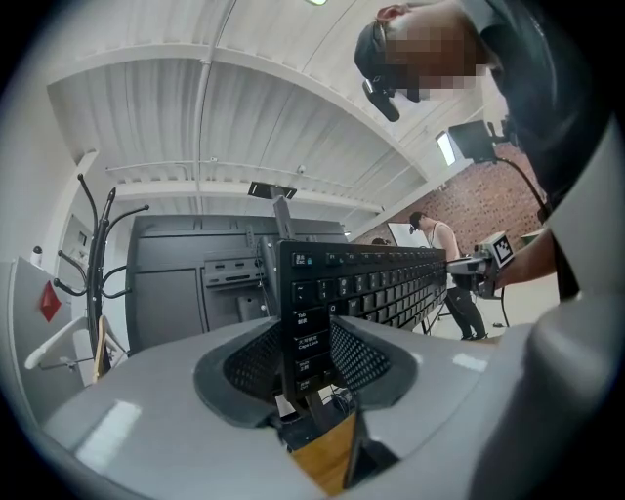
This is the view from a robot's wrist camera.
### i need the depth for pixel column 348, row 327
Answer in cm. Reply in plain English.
Relative to the camera, pixel column 348, row 327 sits at a depth of 8.4 cm.

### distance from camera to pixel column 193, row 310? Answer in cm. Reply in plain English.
Relative to the camera, pixel column 193, row 310 sits at a depth of 38.8 cm.

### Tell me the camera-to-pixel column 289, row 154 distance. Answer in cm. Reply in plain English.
The distance between the lens and pixel column 289, row 154 is 169.8 cm.

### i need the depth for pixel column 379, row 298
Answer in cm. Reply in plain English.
From the viewpoint of this photo, pixel column 379, row 298 is 12.2 cm away.

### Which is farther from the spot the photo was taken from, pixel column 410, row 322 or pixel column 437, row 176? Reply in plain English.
Comparing pixel column 410, row 322 with pixel column 437, row 176, the object at greater depth is pixel column 437, row 176.

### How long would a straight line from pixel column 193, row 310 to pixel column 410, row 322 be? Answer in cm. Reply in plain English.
The estimated distance from pixel column 410, row 322 to pixel column 193, row 310 is 57.3 cm.

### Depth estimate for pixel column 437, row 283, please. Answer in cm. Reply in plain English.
Measured from the camera, pixel column 437, row 283 is 20.5 cm away.

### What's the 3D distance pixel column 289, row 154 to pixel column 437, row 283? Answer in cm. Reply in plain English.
The Euclidean distance from pixel column 289, row 154 to pixel column 437, row 283 measures 203.2 cm.

